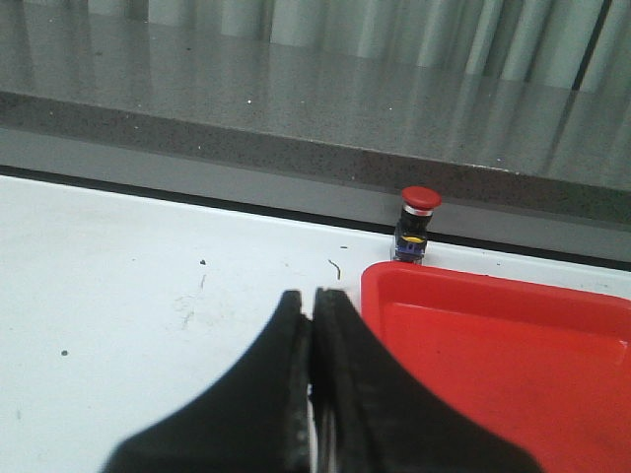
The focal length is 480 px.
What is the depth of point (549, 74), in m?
1.10
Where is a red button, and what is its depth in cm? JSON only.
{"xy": [419, 197], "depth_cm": 46.5}
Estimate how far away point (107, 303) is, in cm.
38.4
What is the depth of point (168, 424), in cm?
6.4
